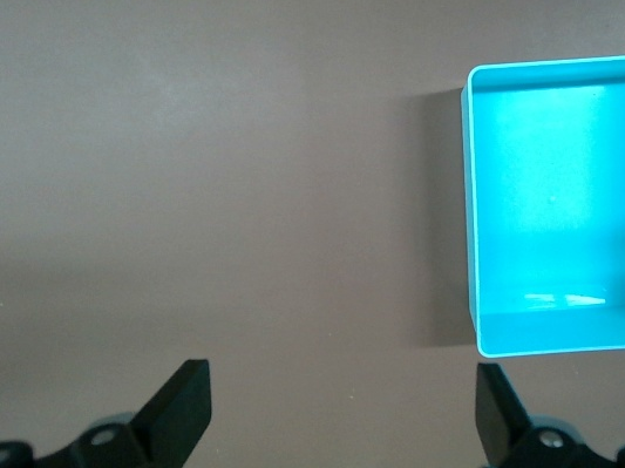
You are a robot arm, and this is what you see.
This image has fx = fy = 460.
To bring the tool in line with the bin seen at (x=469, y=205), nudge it right.
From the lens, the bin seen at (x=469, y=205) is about 54.8 cm away.
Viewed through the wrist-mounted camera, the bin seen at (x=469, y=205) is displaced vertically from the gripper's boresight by 1.6 cm up.
